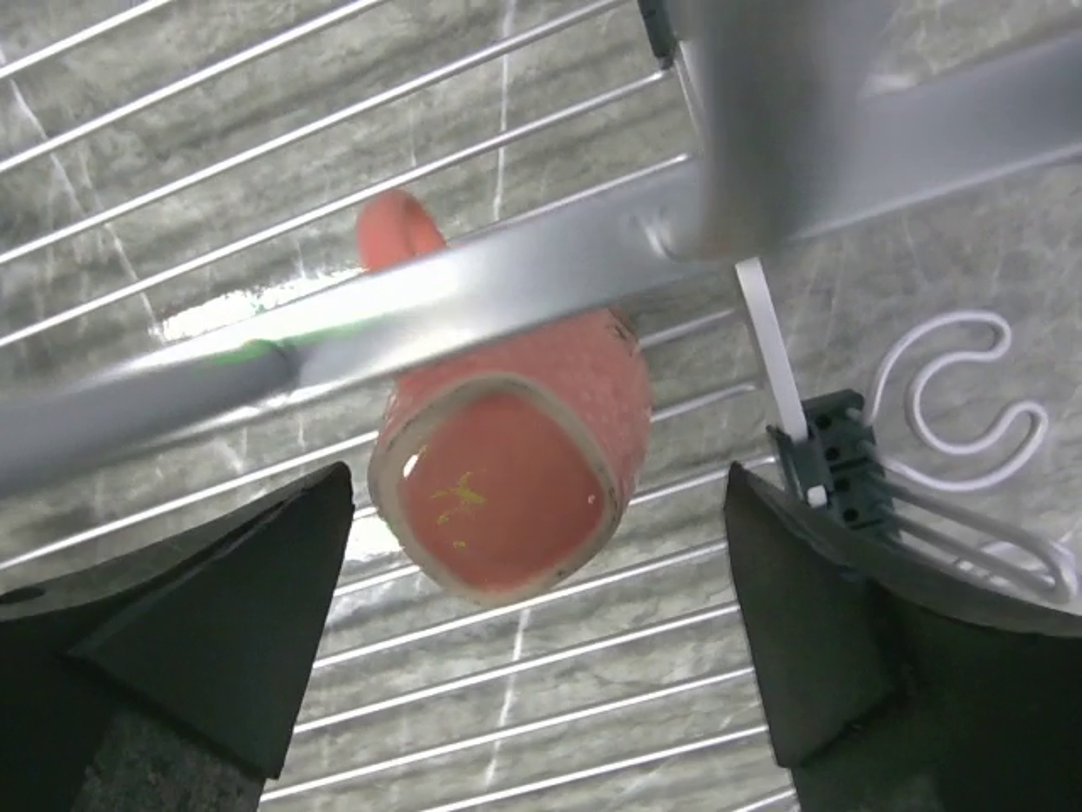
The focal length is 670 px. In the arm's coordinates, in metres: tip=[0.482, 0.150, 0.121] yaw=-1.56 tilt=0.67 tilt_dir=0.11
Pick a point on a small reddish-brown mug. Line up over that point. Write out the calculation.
Small reddish-brown mug: pixel (509, 455)
Going straight down, the gripper lands at: (530, 485)
Error right in the image ≈ 0.000 m
Error up in the image ≈ 0.015 m
Image right, in the arm's axes = (cos(yaw), sin(yaw)) = (cos(-1.56), sin(-1.56)) = (0.011, -1.000)
Image up, in the arm's axes = (-sin(yaw), cos(yaw)) = (1.000, 0.011)
Move = error right × image right + error up × image up = 0.000 × (0.011, -1.000) + 0.015 × (1.000, 0.011) = (0.015, 0.000) m
Goal = tip + move = (0.482, 0.150) + (0.015, 0.000) = (0.497, 0.150) m
Distance to move = √(0.015² + 0.000²) = 0.015 m
Lined up before the move (within 0.02 m)? 0.015 < 0.02, so yes
